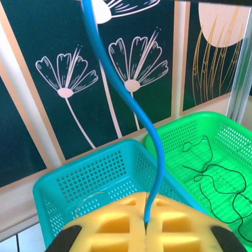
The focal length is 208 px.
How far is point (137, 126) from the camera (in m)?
0.55
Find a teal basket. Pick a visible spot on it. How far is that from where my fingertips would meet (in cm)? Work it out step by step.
Where the fingertips would meet: at (146, 202), depth ≈ 9.4 cm
Teal basket: at (81, 176), depth ≈ 50.0 cm
Forward = object depth - fingertip depth = 50.0 - 9.4 = 40.6 cm
Right of the fingertips ≈ -15.0 cm
Down from the fingertips ≈ 8.4 cm
Straight-line distance = √(forward² + right² + down²) = √(40.6² + (-15.0)² + 8.4²) = 44.1 cm
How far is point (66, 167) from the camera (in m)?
0.48
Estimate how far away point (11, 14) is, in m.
0.30
